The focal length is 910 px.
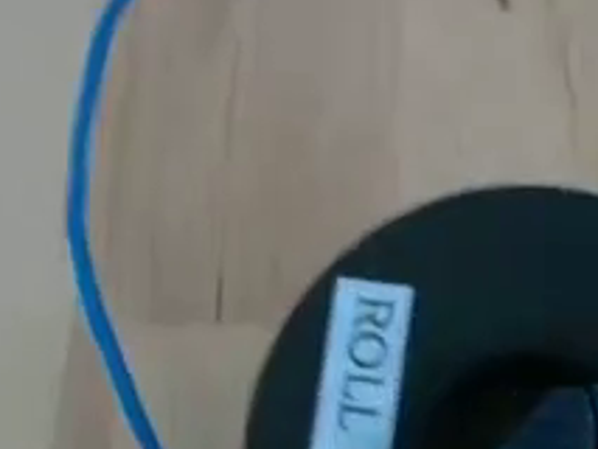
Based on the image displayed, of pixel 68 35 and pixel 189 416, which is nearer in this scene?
pixel 189 416

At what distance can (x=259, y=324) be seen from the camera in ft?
0.476

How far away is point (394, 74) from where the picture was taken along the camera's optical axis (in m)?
0.153

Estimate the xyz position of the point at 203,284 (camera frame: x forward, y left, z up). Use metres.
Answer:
(0.148, 0.014, -0.010)

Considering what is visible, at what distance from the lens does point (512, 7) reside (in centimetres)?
15.3

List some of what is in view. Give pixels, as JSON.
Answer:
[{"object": "cord", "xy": [80, 189]}, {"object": "black round spool", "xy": [416, 371]}]

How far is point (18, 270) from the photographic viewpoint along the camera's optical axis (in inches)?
6.05

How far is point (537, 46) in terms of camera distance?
0.151 metres

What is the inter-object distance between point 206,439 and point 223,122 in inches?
2.02

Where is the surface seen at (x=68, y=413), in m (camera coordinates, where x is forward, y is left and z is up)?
(0.146, 0.034, -0.029)

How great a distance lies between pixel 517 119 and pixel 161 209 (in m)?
0.060

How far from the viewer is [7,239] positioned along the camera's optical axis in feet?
0.510

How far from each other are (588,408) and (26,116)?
10.7cm

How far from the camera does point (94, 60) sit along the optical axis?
6.37 inches

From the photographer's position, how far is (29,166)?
0.158 meters

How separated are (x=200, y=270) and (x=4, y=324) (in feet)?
0.102
